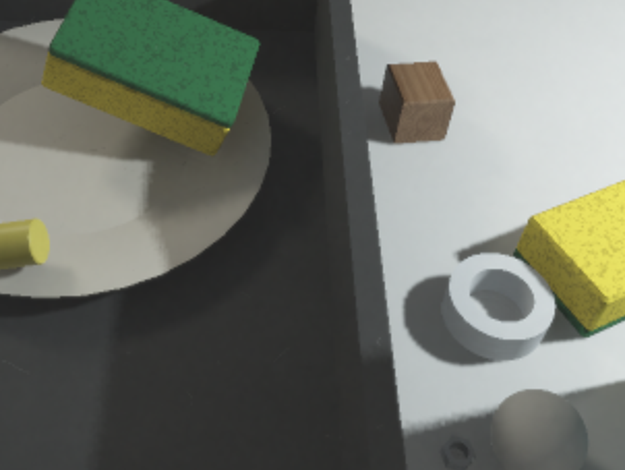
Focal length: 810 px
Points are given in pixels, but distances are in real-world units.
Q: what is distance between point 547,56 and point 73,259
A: 35.7 centimetres
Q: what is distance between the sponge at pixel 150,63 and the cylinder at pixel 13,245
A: 12.7 centimetres
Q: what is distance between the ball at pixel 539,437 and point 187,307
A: 17.4 centimetres
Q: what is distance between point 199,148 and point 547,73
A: 25.4 centimetres
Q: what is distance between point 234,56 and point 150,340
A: 17.2 centimetres
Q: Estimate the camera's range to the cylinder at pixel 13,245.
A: 38.4 centimetres
